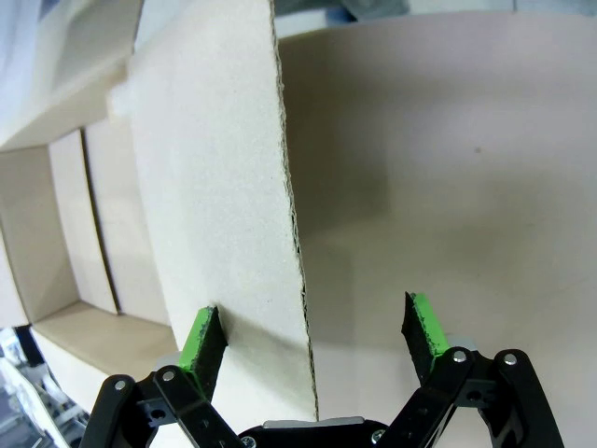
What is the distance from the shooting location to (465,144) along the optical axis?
198mm

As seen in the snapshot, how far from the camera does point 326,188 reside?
0.248 meters

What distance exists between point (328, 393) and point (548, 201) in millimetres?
250

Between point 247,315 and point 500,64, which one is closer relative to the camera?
point 247,315

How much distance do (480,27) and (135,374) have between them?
392mm

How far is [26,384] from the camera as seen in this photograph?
46.17 inches

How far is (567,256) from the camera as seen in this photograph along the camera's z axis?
0.182m

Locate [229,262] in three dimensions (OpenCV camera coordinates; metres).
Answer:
(-0.030, 0.013, 0.142)

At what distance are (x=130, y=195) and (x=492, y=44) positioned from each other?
1.174 ft

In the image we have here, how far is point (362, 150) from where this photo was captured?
230mm

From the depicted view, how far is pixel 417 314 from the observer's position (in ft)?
0.394

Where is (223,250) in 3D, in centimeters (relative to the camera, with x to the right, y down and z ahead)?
(-3.2, 0.8, 14.2)

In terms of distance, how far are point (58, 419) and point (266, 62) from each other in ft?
7.075

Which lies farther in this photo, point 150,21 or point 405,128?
point 405,128

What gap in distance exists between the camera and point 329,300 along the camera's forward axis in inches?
10.68

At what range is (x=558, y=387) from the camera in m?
0.200

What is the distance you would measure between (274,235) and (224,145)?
0.041 m

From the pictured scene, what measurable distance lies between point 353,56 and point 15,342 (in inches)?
72.02

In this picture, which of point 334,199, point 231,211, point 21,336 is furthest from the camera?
point 21,336

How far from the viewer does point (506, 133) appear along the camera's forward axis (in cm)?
18.5

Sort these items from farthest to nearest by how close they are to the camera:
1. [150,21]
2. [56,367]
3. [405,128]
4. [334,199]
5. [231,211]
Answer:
1. [56,367]
2. [334,199]
3. [405,128]
4. [150,21]
5. [231,211]

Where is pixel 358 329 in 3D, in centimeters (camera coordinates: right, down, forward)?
(4.9, 8.0, 26.7)

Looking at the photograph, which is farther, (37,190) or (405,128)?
(37,190)
